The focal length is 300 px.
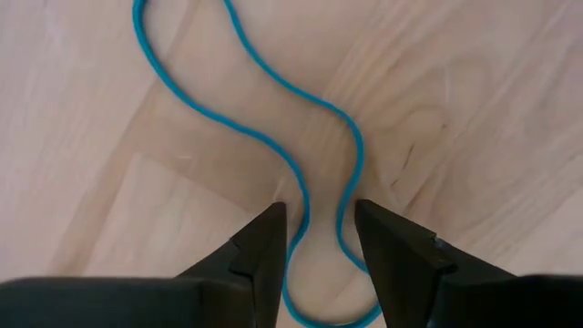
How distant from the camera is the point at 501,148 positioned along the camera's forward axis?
9.4 centimetres

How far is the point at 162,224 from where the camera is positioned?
10.5 centimetres

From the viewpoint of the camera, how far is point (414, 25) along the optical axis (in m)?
0.084

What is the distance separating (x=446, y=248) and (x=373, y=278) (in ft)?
0.092

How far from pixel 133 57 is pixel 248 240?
0.065m

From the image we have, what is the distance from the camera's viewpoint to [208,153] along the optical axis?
9.6cm

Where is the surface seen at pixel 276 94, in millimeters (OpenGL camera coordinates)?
(-5, 22, -90)

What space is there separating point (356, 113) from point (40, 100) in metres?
0.100

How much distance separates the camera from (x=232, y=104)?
0.300 feet

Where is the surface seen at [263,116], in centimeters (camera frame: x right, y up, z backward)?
(-0.9, 1.6, -9.2)

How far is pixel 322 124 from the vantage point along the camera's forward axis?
9.3cm

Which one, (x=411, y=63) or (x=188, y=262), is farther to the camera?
(x=188, y=262)

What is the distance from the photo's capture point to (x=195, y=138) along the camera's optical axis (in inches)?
3.74

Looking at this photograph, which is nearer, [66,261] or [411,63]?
[411,63]

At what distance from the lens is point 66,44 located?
0.285ft

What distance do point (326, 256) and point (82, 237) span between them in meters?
0.090
